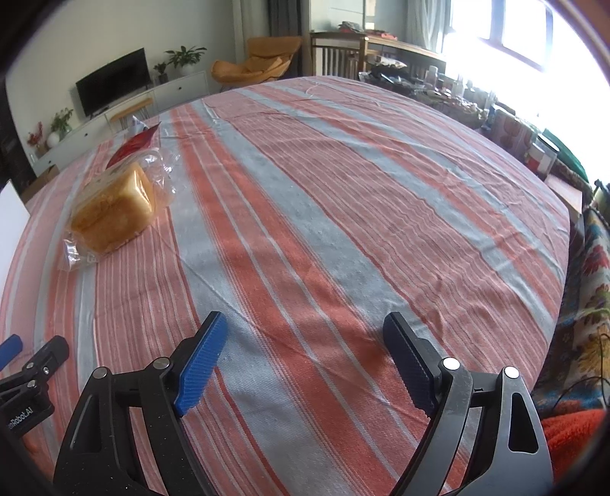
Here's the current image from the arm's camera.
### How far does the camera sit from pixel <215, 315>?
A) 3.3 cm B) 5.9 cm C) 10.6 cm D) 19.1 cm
C

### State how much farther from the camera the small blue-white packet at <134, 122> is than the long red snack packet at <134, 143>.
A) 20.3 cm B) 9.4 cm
B

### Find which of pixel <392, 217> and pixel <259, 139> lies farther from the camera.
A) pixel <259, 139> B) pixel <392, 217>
A

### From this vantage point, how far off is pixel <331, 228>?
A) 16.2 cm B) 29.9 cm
A

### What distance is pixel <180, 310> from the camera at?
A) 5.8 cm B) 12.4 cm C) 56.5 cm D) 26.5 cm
B

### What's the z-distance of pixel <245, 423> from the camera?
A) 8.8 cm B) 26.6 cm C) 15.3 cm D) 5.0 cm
A

